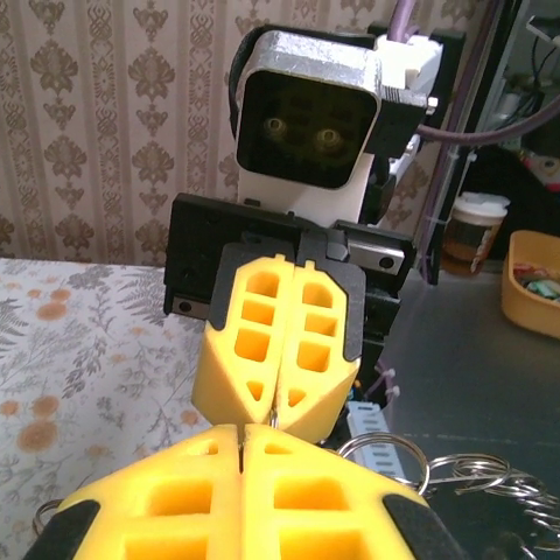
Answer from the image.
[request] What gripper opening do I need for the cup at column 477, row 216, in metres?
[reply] 0.083 m
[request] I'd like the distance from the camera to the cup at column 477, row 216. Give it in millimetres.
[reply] 751 mm
